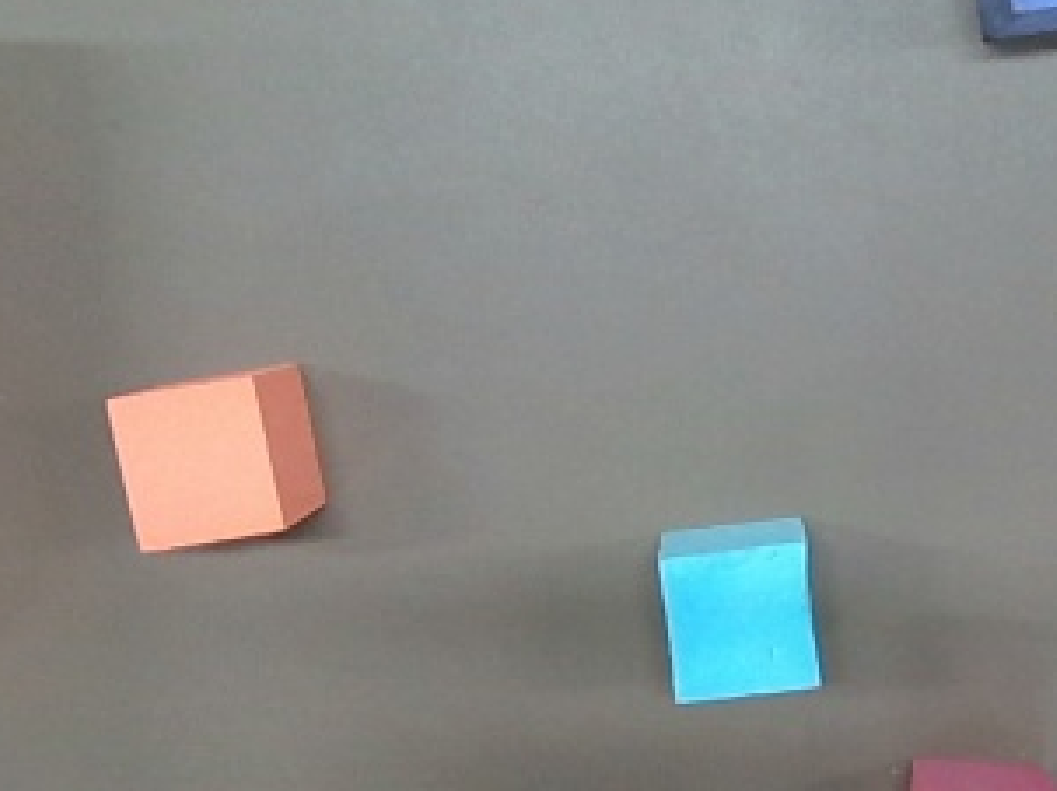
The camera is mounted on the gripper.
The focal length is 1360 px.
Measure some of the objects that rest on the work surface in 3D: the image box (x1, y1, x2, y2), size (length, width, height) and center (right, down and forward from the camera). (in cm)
- orange cube: [108, 364, 326, 553], [6.6, 6.3, 6.3], [-12.1, 2.4, 57.9] cm
- blue cube: [658, 518, 822, 704], [6.6, 5.9, 6.6], [8.7, 8.4, 55.4] cm

